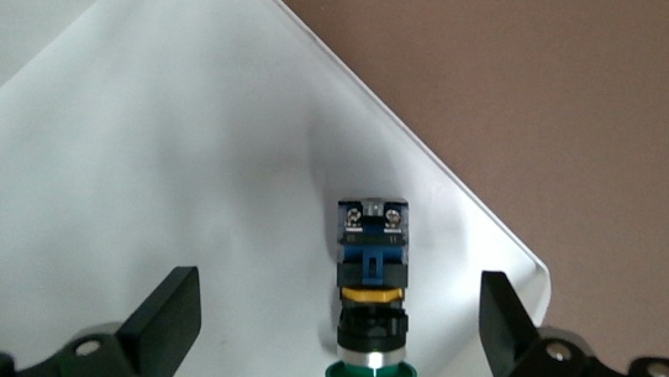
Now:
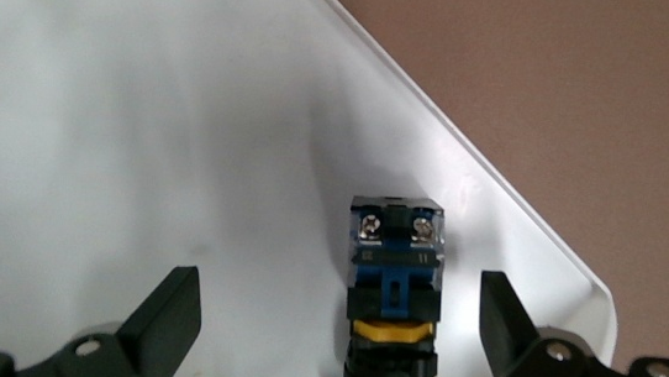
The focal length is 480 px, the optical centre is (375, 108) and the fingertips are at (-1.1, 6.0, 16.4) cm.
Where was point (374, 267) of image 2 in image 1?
[356, 247]
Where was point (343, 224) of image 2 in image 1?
[334, 217]
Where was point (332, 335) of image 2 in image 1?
[329, 306]
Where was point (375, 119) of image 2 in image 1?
[360, 138]
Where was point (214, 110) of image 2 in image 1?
[230, 135]
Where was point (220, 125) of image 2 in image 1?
[235, 147]
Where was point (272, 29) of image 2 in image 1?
[277, 69]
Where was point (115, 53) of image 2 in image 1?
[154, 93]
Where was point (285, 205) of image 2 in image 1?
[289, 206]
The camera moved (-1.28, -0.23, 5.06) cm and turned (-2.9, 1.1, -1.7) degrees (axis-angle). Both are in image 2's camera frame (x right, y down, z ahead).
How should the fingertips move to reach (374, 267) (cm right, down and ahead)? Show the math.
Same point in image 1: (356, 247)
Lens distortion: small
With the camera's turn undone = (356, 247) rotated by (2.9, -1.1, 1.7) degrees = (343, 220)
Disparity in y = 220 - 267 = -47 px
Pixels from centre = 220 - 108 = 112 px
Depth = (focal length * move down - pixels from centre * move ahead) / disparity = (480 * (-0.23) - 112 * 5.06) / (-47) = (-110.4 - 566.72) / (-47) = -677.12 / (-47) = 14.4 cm
Right of the camera = (x - centre x) * depth / focal length = (374 - 375) * 14.4 / 480 = 0.0 cm
Down from the camera = (y - centre y) * depth / focal length = (267 - 108) * 14.4 / 480 = 4.8 cm
Offset = (right, down, depth) - fingertips = (0.0, 4.8, 14.4) - (-1.1, 6.0, 16.4) = (1.1, -1.2, -2.0) cm
Between the fingers? maybe
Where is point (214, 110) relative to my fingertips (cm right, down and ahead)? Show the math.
Same point in image 1: (230, 135)
Lens distortion: small
With the camera's turn undone = (230, 135) rotated by (2.9, -1.1, 1.7) degrees = (220, 106)
Disparity in x = 220 - 214 = 6 px, too small to triangulate
Depth by eye: about 18.2 cm
Right of the camera = (x - centre x) * depth / focal length = (214 - 375) * 18.2 / 480 = -6.1 cm
Down from the camera = (y - centre y) * depth / focal length = (110 - 108) * 18.2 / 480 = 0.1 cm
Offset = (right, down, depth) - fingertips = (-6.1, 0.1, 18.2) - (-1.1, 6.0, 16.4) = (-5.0, -5.9, 1.8) cm
Between the fingers? no
